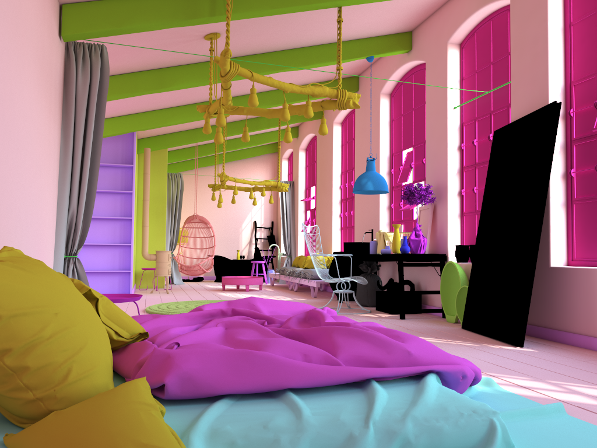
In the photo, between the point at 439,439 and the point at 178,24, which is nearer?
the point at 439,439

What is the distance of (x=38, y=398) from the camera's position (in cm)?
167

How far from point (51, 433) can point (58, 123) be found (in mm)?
3703

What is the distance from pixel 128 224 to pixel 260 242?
6306 mm

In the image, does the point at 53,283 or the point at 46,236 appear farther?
the point at 46,236

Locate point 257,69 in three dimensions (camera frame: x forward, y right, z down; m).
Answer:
(7.02, -0.55, -2.17)

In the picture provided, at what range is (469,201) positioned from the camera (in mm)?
6602

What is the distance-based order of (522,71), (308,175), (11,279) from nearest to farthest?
(11,279), (522,71), (308,175)

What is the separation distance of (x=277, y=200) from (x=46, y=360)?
45.7 feet

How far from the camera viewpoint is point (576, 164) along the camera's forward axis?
495 centimetres

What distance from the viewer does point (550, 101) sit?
16.5ft

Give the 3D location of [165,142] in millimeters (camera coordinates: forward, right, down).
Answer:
(10587, -2728, -1788)

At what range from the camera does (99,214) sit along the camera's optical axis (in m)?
9.26

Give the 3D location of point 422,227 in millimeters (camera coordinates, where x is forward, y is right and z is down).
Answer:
(7138, 1710, -38)

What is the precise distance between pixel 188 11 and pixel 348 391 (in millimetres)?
3926

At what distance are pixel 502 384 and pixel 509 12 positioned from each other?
454 centimetres

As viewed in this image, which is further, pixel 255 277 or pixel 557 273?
pixel 255 277

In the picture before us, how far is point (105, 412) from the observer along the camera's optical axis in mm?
1529

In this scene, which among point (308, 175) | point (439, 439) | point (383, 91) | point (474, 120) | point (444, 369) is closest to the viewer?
point (439, 439)

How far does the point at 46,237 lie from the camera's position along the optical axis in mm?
4132

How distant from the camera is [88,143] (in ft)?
15.5

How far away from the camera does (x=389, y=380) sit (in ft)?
7.80

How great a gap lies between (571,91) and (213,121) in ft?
23.1
